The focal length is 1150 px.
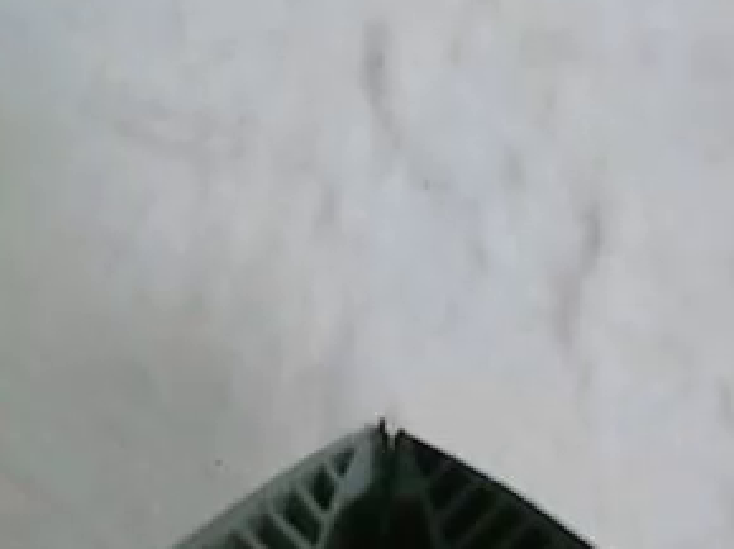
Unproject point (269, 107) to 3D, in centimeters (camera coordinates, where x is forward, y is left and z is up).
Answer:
(19.2, 1.6, 2.8)

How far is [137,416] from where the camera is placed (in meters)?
0.186

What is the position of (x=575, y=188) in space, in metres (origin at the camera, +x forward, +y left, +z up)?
(0.179, -0.033, 0.014)

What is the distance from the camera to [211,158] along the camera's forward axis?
0.192m

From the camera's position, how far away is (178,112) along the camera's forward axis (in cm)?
19.5

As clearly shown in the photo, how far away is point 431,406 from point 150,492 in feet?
0.151

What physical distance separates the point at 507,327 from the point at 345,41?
0.055 metres

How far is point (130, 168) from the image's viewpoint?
0.638 feet

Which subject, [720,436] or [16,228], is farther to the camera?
[16,228]

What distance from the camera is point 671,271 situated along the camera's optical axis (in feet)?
0.570

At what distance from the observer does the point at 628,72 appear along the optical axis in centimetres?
18.1

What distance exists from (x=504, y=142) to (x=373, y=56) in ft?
0.088

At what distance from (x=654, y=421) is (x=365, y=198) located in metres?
0.057

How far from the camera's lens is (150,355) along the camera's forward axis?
0.615 ft

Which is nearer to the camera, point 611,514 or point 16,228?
point 611,514

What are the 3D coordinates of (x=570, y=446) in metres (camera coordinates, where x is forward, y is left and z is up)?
(0.172, -0.031, -0.026)

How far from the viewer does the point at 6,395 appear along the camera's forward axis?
0.191 m

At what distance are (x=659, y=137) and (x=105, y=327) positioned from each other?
94 millimetres

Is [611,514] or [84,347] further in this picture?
[84,347]

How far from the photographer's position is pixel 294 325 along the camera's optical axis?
18.4 centimetres

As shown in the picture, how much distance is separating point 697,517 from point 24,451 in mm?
105
